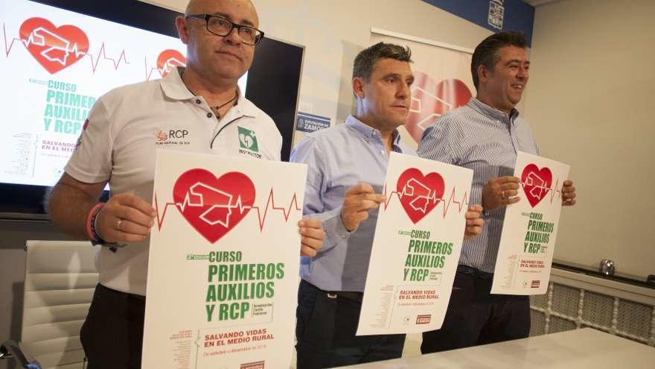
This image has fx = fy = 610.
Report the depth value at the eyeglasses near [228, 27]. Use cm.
~124.7 centimeters
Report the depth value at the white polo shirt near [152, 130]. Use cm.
~120.2 centimeters
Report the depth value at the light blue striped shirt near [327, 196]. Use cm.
~150.0 centimeters
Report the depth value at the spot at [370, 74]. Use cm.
~157.5 centimeters
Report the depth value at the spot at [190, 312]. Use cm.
~103.7 centimeters
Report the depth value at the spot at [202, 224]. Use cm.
~105.3 centimeters
